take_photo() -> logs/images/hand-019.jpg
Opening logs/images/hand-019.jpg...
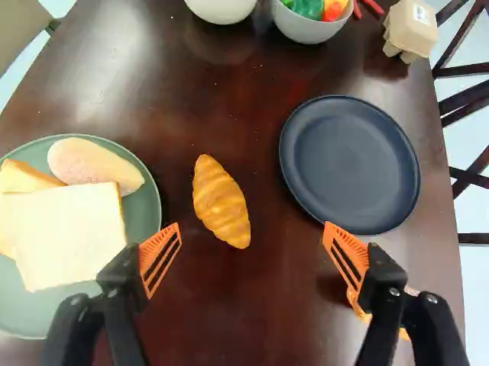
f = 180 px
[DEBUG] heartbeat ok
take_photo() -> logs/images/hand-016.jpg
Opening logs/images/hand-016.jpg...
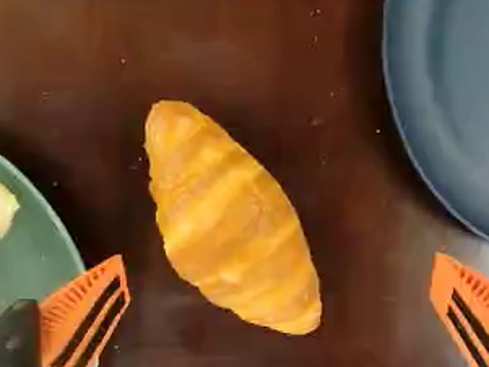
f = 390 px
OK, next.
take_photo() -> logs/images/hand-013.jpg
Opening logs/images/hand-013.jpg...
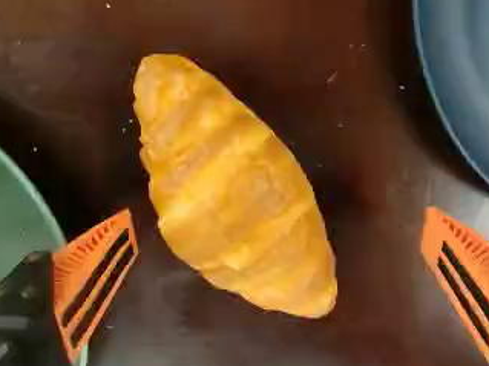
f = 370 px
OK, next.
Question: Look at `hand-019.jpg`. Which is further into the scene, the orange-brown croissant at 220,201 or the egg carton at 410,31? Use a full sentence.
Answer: Of the orange-brown croissant at 220,201 and the egg carton at 410,31, the one with the larger depth is the egg carton.

